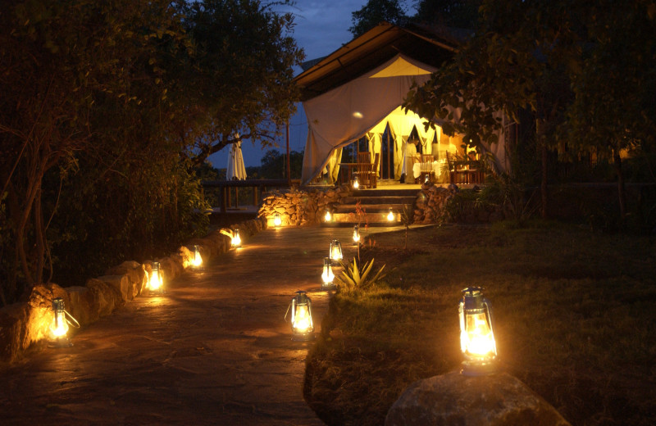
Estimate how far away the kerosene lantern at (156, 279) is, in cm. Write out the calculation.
Edge pixels: (156, 261), (156, 293)
Real size ≈ 36.3 cm
Size in the image = 293 − 261 = 32 px
Focal length ≈ 590 px
Distance from the camera = focal length × real size / size in the image = 590 × 36.3 / 32 = 669.3 cm
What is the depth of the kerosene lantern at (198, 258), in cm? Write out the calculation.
Edge pixels: (198, 245), (196, 269)
Real size ≈ 33.5 cm
Size in the image = √((198 − 196)² + (269 − 245)²) = 24 px
Distance from the camera = focal length × real size / size in the image = 590 × 33.5 / 24 = 823.5 cm
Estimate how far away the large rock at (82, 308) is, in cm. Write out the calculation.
Edge pixels: (80, 286), (80, 326)
Real size ≈ 34.8 cm
Size in the image = 326 − 286 = 40 px
Distance from the camera = focal length × real size / size in the image = 590 × 34.8 / 40 = 513.3 cm
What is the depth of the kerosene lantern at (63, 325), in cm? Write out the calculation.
Edge pixels: (62, 298), (60, 347)
Real size ≈ 37.3 cm
Size in the image = √((62 − 60)² + (347 − 298)²) = 49 px
Distance from the camera = focal length × real size / size in the image = 590 × 37.3 / 49 = 449.1 cm
